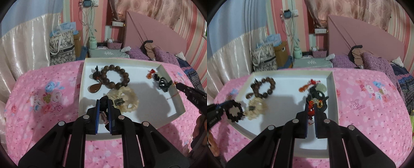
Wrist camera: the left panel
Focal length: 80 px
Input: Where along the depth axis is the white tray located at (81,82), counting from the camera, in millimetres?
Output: 198 mm
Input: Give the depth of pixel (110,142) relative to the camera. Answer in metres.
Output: 0.138 m
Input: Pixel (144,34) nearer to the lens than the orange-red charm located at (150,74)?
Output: no
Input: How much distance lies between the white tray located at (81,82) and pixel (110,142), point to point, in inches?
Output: 6.3 in
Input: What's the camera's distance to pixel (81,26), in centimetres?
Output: 79.3 cm
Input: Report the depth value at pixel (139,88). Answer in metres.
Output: 0.235 m
